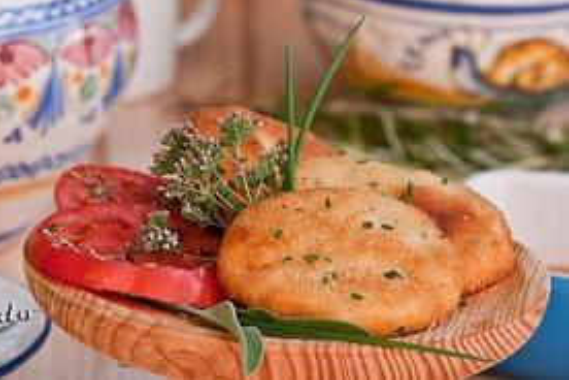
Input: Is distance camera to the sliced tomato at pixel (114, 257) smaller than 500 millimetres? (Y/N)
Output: N
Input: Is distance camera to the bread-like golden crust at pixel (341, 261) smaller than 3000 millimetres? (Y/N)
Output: Y
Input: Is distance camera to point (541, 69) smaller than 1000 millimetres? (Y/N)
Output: N
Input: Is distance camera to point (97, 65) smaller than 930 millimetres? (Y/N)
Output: N
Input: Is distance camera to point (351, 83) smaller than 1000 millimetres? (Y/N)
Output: N
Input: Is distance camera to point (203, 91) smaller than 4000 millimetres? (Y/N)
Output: Y
